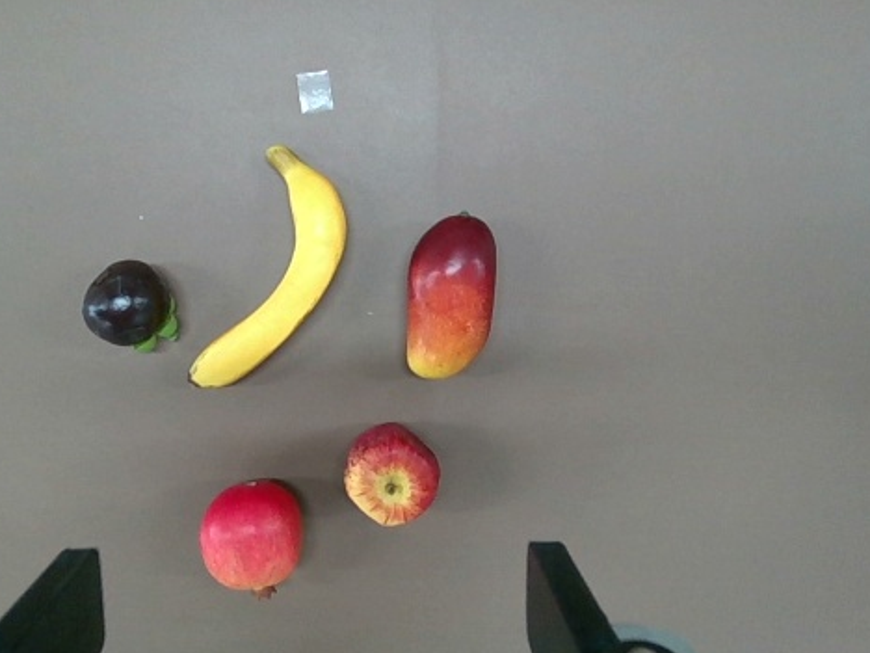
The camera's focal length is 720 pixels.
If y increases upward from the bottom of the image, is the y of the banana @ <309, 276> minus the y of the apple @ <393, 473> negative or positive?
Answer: Positive.
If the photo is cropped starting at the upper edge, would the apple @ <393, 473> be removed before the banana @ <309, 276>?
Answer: No.
